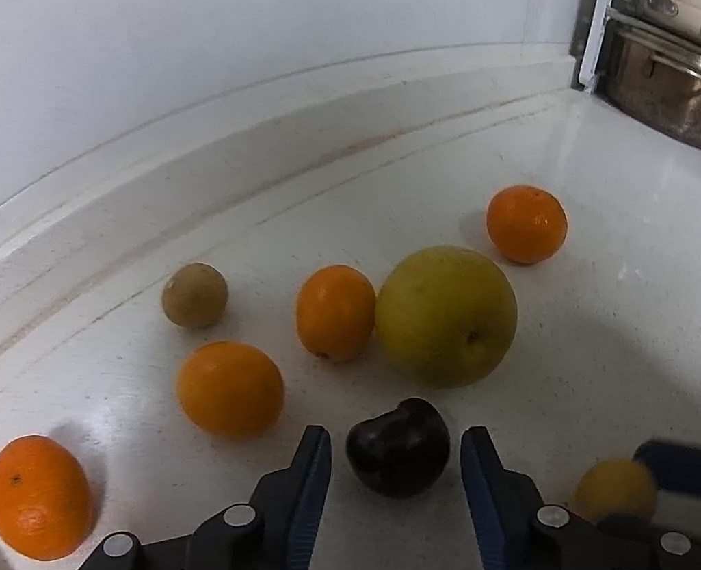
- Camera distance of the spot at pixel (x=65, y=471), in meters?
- approximately 0.097 m
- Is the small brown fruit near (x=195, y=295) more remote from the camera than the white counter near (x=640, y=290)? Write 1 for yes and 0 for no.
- 0
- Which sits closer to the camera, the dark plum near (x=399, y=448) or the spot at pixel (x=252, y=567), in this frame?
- the spot at pixel (x=252, y=567)
